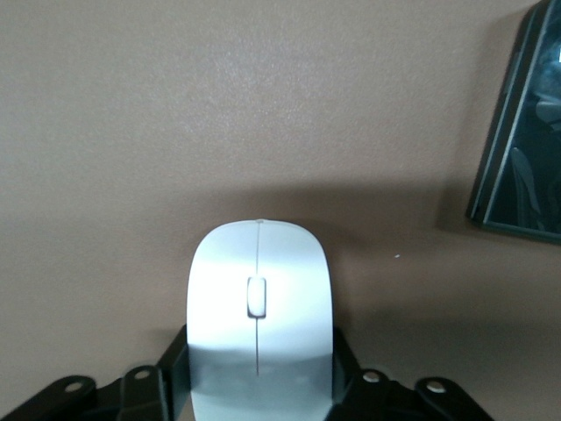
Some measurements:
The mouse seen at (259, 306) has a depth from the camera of 5.2in.
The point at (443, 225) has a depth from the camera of 5.5in.
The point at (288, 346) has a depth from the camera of 5.2in.
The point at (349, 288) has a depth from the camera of 5.9in.
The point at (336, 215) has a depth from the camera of 5.7in.
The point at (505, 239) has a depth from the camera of 5.5in.
